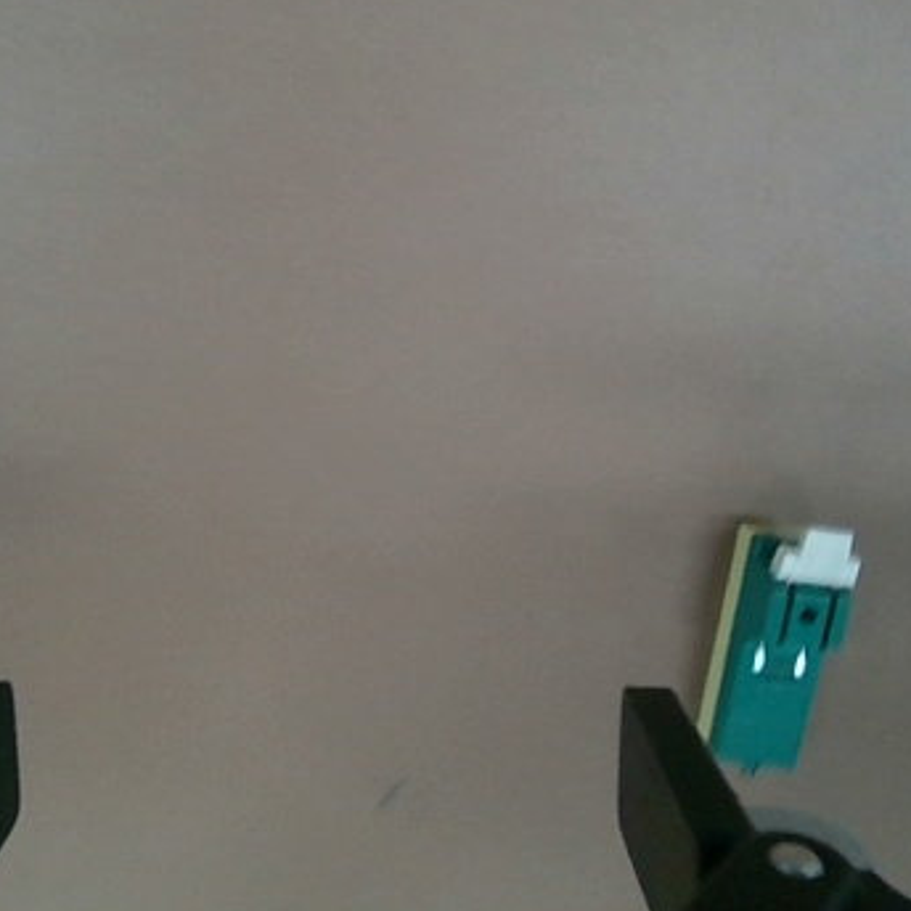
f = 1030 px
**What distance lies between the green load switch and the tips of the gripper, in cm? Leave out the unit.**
38.7

